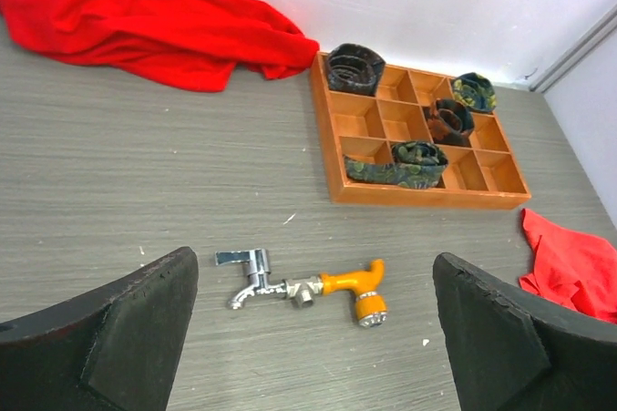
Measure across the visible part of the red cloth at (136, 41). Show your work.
Actual span ≈ 41.0 cm
Edge pixels: (15, 41), (315, 41)
Apparent span = 315 - 15 = 300 px
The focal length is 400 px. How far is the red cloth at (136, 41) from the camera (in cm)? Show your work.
Depth = focal length · actual span / apparent span = 400 · 41.0 / 300 = 54.7 cm
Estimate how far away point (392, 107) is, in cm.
65.2
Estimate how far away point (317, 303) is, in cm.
48.6
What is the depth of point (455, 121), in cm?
66.7
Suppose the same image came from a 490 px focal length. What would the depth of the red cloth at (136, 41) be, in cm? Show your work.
Depth = focal length · actual span / apparent span = 490 · 41.0 / 300 = 67.0 cm
